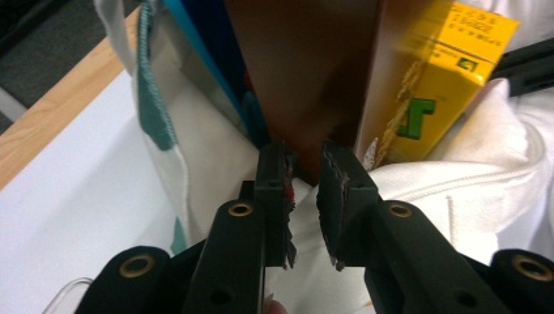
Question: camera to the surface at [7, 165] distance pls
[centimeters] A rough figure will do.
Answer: ~28 centimetres.

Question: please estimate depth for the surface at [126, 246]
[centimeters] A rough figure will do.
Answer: ~21 centimetres.

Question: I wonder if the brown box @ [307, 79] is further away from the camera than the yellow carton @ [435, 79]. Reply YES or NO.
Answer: NO.

